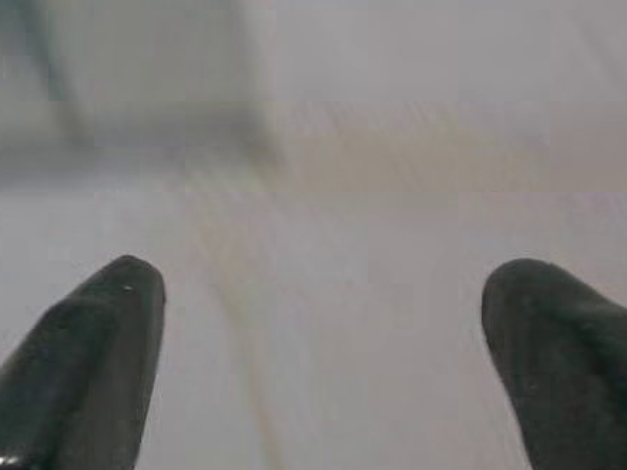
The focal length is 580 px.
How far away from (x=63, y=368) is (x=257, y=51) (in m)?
0.13

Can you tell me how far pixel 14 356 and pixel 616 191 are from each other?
0.16m

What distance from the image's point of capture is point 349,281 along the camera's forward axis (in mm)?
204

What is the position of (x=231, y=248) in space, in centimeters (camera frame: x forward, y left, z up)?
(21.0, 3.0, -0.5)

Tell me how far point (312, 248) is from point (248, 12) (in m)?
0.08

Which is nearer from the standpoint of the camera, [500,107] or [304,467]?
[500,107]

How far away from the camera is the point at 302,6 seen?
0.542ft

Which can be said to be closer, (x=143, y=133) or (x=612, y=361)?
(x=612, y=361)

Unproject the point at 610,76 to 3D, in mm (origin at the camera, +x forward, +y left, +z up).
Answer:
(157, -76, 41)

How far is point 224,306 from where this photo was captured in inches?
8.78

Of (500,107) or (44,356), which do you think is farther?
(500,107)

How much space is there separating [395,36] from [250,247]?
86 millimetres

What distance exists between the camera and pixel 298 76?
175 millimetres

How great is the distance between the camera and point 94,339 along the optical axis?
2.68 inches

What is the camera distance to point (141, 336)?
0.273 feet

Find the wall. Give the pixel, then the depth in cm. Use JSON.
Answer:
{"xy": [462, 90], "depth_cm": 16.7}

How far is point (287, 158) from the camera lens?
0.620 feet

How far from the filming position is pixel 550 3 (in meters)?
0.15
